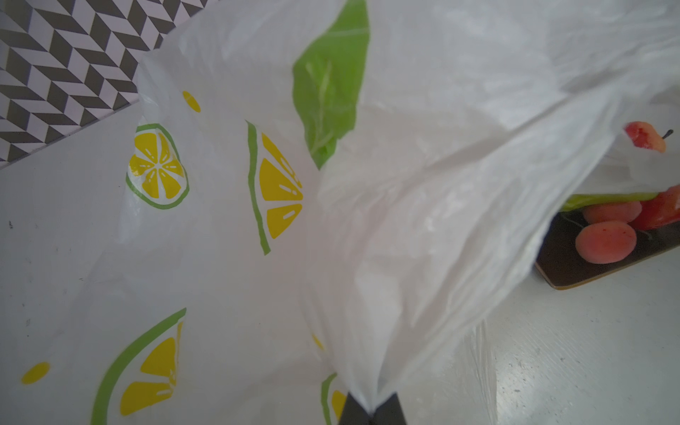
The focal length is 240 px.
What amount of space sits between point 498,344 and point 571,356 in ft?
0.216

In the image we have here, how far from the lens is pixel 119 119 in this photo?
1.234 feet

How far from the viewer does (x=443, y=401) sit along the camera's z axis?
0.218 meters

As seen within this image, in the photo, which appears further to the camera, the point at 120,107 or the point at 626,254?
the point at 120,107

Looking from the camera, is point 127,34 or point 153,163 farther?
point 127,34

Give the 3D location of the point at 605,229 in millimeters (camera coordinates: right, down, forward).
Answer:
(220, 3, 209)

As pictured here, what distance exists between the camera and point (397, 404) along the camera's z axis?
0.071 metres

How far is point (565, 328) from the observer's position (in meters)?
0.232

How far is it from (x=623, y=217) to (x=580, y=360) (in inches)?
5.04

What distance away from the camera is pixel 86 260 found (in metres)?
0.258

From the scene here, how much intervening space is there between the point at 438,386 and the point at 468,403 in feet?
0.089

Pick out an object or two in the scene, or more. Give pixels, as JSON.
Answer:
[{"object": "plastic bag", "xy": [404, 184]}]

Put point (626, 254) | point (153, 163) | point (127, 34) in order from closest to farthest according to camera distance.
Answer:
point (626, 254)
point (153, 163)
point (127, 34)

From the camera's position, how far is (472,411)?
8.34 inches

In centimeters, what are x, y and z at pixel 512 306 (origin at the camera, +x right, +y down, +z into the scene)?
(16.0, 7.7, 24.3)

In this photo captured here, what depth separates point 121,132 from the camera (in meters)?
0.363

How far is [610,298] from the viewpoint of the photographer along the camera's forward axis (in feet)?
0.780
